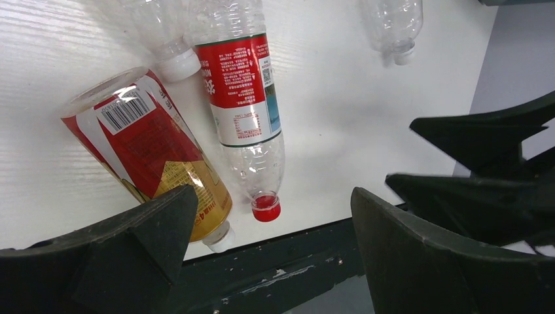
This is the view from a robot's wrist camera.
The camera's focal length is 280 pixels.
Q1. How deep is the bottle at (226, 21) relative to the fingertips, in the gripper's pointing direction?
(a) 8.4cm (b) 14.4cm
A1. (b)

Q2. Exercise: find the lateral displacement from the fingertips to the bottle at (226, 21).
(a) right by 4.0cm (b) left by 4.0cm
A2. (b)

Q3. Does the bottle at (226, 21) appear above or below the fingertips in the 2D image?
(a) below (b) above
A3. (b)

